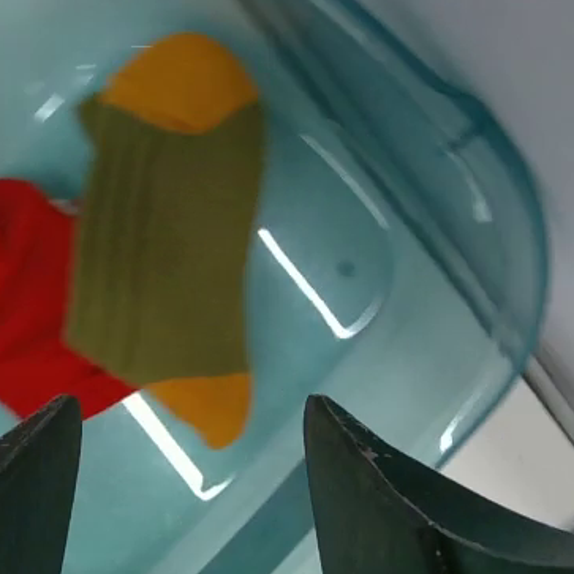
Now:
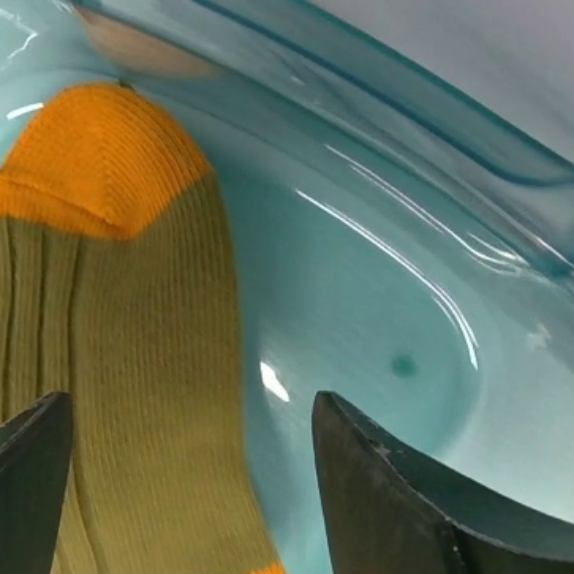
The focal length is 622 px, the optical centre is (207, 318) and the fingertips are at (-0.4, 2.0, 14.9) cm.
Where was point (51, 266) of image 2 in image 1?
[140, 142]
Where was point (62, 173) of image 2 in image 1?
[159, 85]
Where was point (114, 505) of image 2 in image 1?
[153, 304]
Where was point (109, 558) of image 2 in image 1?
[137, 349]
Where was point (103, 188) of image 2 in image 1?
[186, 101]
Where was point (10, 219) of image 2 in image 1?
[116, 108]
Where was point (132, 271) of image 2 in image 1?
[198, 152]
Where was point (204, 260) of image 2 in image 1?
[243, 158]
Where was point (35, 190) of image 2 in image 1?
[138, 93]
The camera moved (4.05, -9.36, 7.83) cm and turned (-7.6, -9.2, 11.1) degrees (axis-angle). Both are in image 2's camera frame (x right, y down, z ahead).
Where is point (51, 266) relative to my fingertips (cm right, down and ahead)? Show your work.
In image 1: (140, 142)
Lens distortion: small
With the camera's turn undone = (140, 142) rotated by (7.6, 9.2, -11.1) degrees = (197, 59)
Disparity in y = 59 - 266 = -207 px
Pixels from centre = 59 - 318 = -259 px
Depth = (focal length * move down - pixels from centre * move ahead) / disparity = (622 * (-9.36) - (-259) * 7.83) / (-207) = (-5821.92 - (-2027.97)) / (-207) = -3793.95 / (-207) = 18.3 cm
Right of the camera = (x - centre x) * depth / focal length = (51 - 207) * 18.3 / 622 = -4.6 cm
Down from the camera = (y - centre y) * depth / focal length = (266 - 318) * 18.3 / 622 = -1.5 cm
From the fingertips = (right, down, depth) - fingertips = (-4.6, -1.5, 18.3) - (-0.4, 2.0, 14.9) = (-4.2, -3.5, 3.4) cm
Would closing now pinch that exact spot? no
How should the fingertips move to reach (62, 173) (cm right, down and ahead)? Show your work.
In image 1: (159, 85)
Lens distortion: small
With the camera's turn undone = (159, 85) rotated by (7.6, 9.2, -11.1) degrees = (204, -8)
Disparity in y = -8 - 173 = -181 px
Pixels from centre = -8 - 318 = -326 px
Depth = (focal length * move down - pixels from centre * move ahead) / disparity = (622 * (-9.36) - (-326) * 7.83) / (-181) = (-5821.92 - (-2552.58)) / (-181) = -3269.34 / (-181) = 18.1 cm
Right of the camera = (x - centre x) * depth / focal length = (62 - 207) * 18.1 / 622 = -4.2 cm
Down from the camera = (y - centre y) * depth / focal length = (173 - 318) * 18.1 / 622 = -4.2 cm
From the fingertips = (right, down, depth) - fingertips = (-4.2, -4.2, 18.1) - (-0.4, 2.0, 14.9) = (-3.8, -6.2, 3.2) cm
Would closing now pinch that exact spot? no
